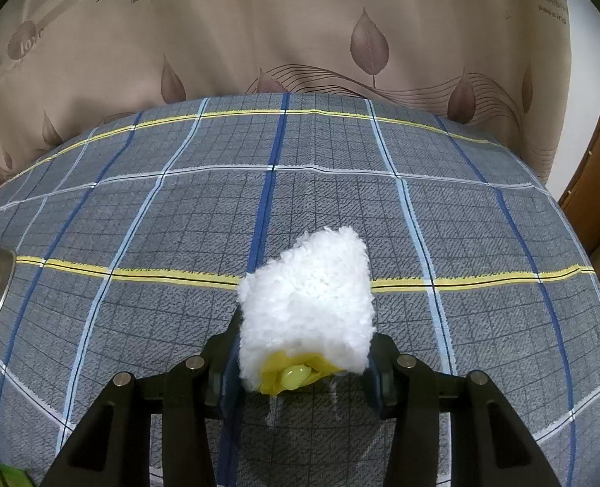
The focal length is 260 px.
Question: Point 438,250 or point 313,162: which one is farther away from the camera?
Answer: Point 313,162

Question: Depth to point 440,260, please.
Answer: 14.7 cm

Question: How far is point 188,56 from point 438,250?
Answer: 35.3 cm

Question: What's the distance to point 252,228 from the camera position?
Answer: 16.4 cm

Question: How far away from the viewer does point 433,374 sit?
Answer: 6.7 cm

